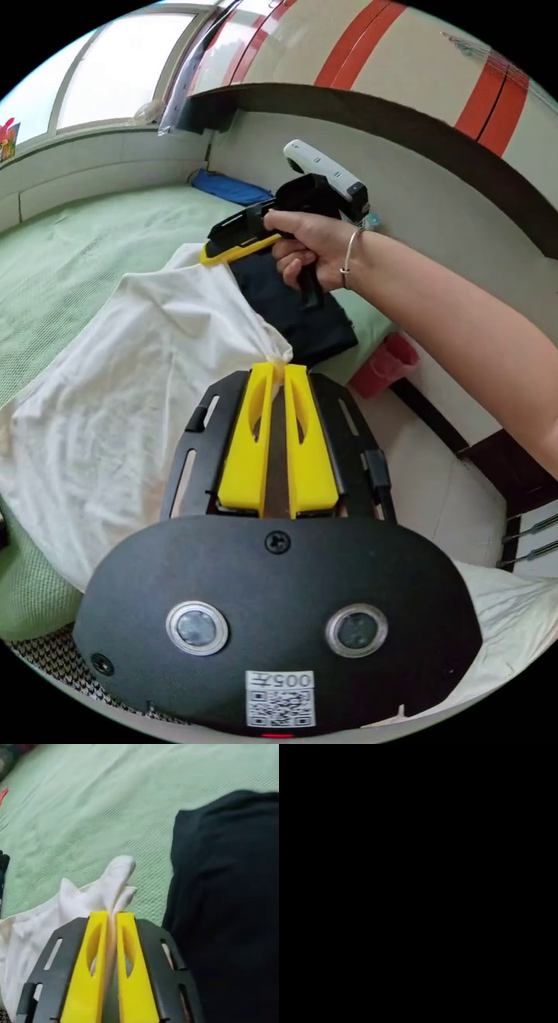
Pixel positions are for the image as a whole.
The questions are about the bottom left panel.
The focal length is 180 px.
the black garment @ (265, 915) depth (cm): 17.6
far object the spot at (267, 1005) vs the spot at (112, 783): spot at (112, 783)
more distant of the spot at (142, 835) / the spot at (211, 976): spot at (142, 835)
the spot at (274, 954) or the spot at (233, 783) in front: spot at (274, 954)
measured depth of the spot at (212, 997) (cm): 17.9
